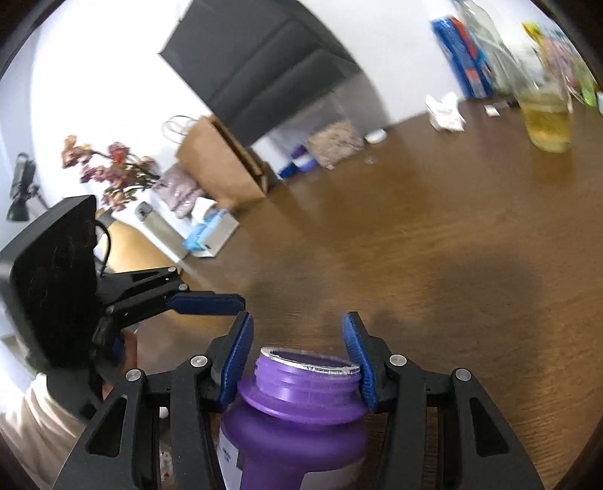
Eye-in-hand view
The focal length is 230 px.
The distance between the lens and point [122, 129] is 56.3 cm.
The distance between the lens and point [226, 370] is 7.4 cm.
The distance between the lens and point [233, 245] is 44.9 cm.
